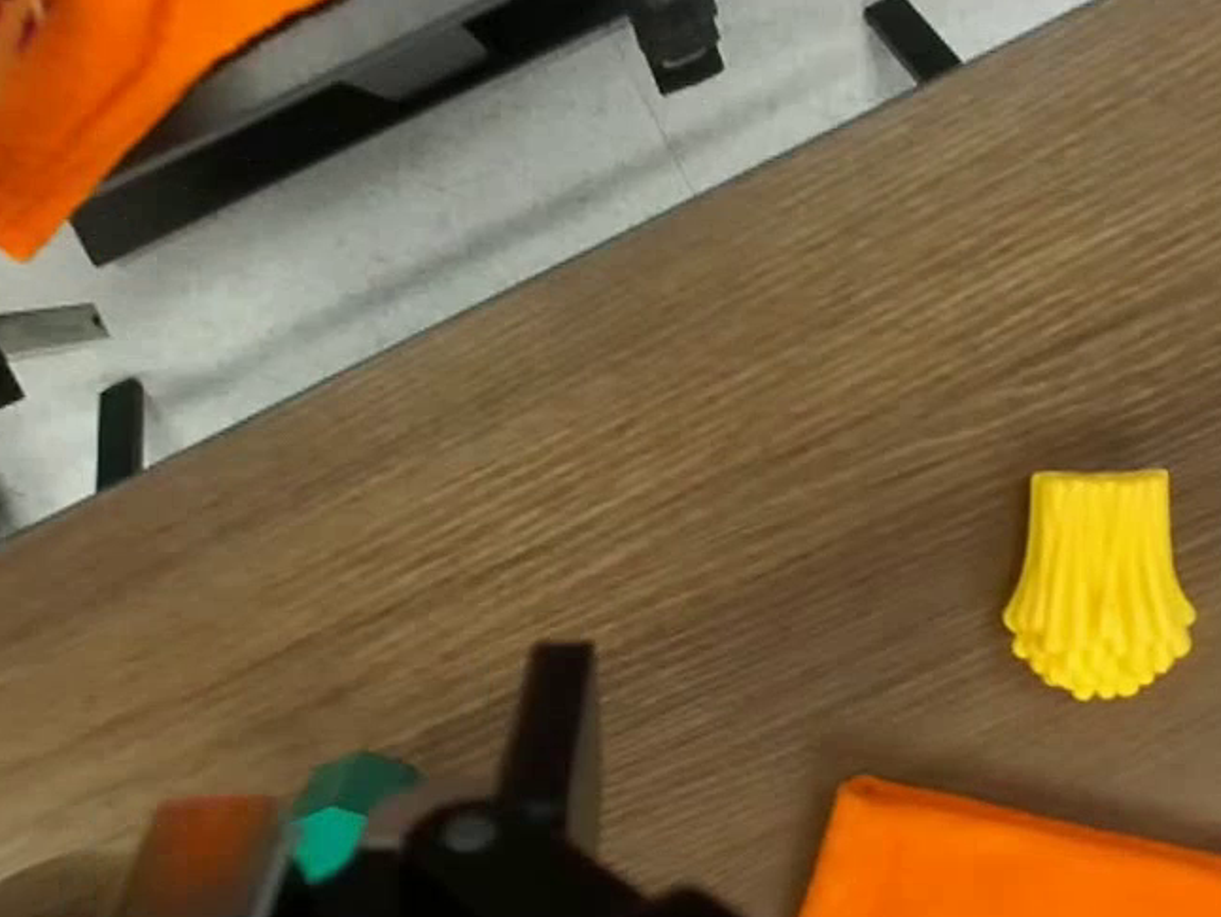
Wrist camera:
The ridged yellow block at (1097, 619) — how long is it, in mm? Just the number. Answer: 67
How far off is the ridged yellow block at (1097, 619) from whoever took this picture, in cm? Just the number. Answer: 40.2
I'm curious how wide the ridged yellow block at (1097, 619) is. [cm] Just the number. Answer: 4.6
